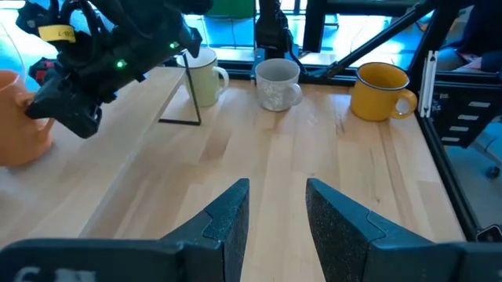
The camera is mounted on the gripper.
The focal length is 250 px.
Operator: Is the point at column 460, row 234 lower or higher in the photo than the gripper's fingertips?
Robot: The point at column 460, row 234 is lower in the photo.
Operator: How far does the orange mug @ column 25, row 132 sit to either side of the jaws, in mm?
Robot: My estimate is 295 millimetres left.
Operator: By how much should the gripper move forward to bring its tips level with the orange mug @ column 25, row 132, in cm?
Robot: 20.2 centimetres more.
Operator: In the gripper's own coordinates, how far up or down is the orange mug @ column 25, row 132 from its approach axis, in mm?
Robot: It's 39 millimetres down.
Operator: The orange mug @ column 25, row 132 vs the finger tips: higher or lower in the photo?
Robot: In the photo, the orange mug @ column 25, row 132 appears higher than the finger tips.
